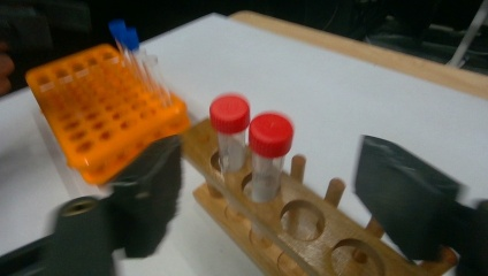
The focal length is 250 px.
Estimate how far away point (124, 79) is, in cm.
32.5
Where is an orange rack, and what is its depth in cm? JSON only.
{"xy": [107, 117], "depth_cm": 26.7}
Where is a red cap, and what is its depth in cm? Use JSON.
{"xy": [269, 128], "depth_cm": 11.3}
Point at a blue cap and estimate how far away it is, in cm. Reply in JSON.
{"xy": [131, 39], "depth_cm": 25.7}
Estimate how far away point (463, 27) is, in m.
1.673
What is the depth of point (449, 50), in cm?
159.5
